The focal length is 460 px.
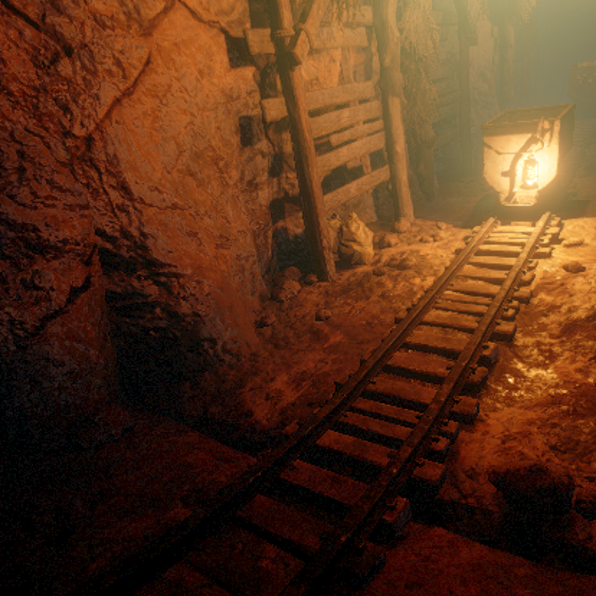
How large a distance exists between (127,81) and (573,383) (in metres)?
4.50

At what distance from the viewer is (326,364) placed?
443 cm

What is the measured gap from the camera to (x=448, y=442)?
10.0ft

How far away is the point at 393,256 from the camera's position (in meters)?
6.24

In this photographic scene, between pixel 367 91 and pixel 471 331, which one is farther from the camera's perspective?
pixel 367 91

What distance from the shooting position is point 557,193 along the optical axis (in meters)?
7.08

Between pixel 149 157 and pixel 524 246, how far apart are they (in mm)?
4464

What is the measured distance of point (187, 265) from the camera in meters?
4.62

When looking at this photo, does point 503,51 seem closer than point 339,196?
No

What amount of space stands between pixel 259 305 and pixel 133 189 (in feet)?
7.36

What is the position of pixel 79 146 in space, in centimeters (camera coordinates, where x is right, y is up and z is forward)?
(-175, 123, 385)

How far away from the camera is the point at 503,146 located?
630 cm

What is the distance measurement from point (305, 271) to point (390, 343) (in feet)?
9.16

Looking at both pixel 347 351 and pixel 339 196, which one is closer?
pixel 347 351

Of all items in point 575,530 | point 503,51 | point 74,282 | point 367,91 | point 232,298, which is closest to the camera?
point 575,530

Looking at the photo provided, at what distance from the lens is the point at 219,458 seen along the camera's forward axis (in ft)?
11.1

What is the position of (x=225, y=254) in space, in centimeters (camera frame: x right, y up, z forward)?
(-82, 50, 533)

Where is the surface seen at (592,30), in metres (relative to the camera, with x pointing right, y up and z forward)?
(13.17, 11.94, 19.63)

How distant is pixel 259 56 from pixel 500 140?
3.45 m

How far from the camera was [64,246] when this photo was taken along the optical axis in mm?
3802

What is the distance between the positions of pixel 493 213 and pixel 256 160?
3.74 metres

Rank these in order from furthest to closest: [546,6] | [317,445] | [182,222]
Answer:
[546,6] > [182,222] > [317,445]

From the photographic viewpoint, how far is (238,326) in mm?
4902
